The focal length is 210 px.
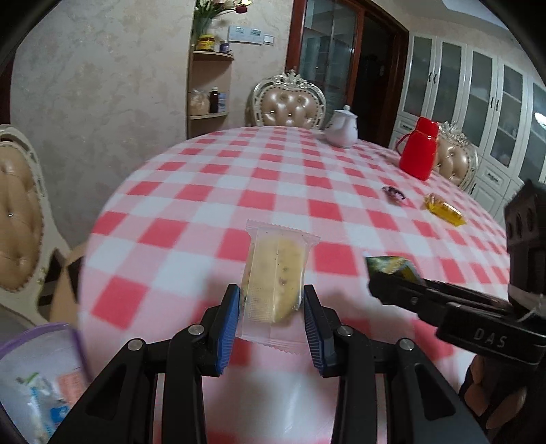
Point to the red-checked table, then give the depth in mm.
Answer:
(273,178), 410 mm

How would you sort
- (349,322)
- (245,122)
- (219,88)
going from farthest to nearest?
(245,122) > (219,88) > (349,322)

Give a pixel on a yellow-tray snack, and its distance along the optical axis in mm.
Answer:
[444,213], 378 mm

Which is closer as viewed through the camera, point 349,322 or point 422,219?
point 349,322

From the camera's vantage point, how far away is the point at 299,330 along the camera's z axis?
0.114 metres

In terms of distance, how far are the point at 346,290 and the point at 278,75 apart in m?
1.486

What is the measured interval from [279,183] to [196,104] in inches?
32.96

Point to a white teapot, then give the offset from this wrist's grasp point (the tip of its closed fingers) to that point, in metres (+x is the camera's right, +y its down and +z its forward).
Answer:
(341, 132), offset (0.258, -0.405, 0.525)

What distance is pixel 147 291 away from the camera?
17.9 centimetres

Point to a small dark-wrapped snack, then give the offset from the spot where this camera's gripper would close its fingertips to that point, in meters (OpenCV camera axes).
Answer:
(394, 194), offset (0.274, -0.125, 0.266)

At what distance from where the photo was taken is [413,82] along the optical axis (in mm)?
1410

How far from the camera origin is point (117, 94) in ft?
1.885

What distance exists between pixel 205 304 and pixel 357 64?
2244 millimetres

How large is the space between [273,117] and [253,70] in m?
0.377

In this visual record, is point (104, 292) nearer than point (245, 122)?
Yes

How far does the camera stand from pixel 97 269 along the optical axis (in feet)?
0.605

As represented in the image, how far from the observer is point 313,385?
0.131 meters

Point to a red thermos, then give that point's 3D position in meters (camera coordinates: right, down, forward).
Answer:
[418, 154], at (0.529, -0.289, 0.568)

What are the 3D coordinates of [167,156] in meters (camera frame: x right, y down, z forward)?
(-0.266, -0.205, 0.476)

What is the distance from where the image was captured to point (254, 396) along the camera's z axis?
0.122 meters

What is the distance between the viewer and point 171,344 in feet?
0.218

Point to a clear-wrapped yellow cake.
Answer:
(275, 277)

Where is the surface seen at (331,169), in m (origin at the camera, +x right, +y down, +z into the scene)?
(0.157, -0.169, 0.502)
